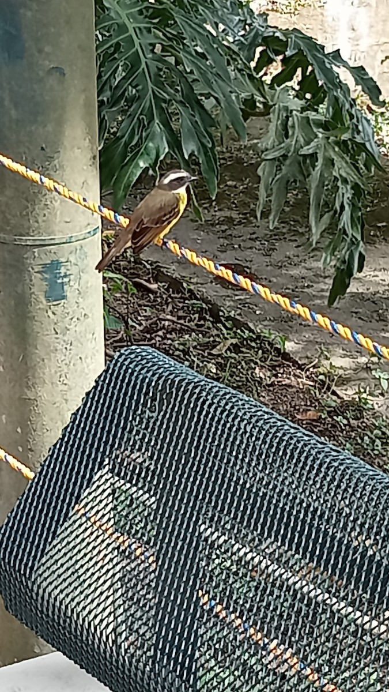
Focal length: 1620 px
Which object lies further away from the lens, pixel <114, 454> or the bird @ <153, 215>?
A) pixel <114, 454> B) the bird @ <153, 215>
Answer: B) the bird @ <153, 215>
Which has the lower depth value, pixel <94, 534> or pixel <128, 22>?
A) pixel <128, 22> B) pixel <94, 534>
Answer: B) pixel <94, 534>
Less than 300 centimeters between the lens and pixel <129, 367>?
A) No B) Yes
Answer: B) Yes
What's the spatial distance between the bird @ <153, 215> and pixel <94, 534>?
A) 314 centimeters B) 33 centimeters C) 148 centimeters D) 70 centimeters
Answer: D) 70 centimeters
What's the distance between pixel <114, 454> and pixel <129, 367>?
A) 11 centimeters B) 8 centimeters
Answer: B) 8 centimeters
